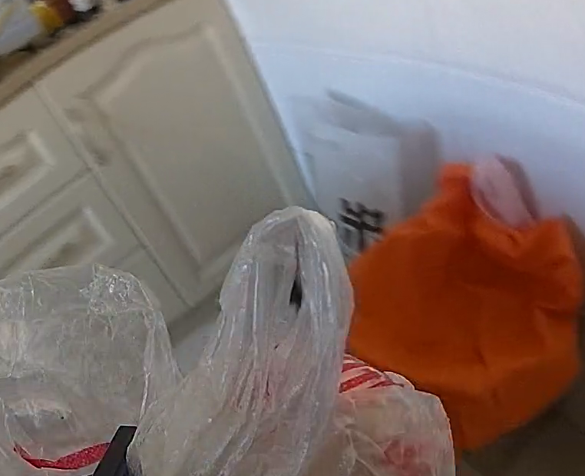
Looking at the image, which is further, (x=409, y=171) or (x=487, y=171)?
(x=409, y=171)

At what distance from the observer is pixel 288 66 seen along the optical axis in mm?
894

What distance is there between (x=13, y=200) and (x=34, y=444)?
0.84m

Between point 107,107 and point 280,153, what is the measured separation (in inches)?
16.96

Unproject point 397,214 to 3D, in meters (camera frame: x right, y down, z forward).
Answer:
(0.154, -0.036, 0.692)

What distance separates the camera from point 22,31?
3.714 feet

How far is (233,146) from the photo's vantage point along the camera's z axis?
1.06 m

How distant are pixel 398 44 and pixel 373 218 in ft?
0.88

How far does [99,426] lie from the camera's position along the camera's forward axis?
0.15 meters

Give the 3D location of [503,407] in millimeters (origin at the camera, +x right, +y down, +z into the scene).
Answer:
(239, 178, 469)

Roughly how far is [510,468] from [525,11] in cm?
71.5

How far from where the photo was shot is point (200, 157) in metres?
1.03

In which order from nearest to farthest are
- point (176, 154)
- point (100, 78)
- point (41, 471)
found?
point (41, 471) < point (100, 78) < point (176, 154)

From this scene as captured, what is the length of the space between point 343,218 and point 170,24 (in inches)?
20.55

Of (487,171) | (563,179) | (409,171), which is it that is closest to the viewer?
(563,179)

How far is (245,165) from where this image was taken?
1.10 metres

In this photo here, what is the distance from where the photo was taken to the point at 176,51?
35.41 inches

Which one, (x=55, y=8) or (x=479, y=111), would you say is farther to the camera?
(x=55, y=8)

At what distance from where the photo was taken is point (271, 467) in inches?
2.89

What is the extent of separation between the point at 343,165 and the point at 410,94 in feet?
0.49

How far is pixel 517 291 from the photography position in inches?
21.00

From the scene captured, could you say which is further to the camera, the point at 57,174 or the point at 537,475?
the point at 57,174

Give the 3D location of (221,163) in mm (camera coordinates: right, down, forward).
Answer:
(-158, -171, 1063)
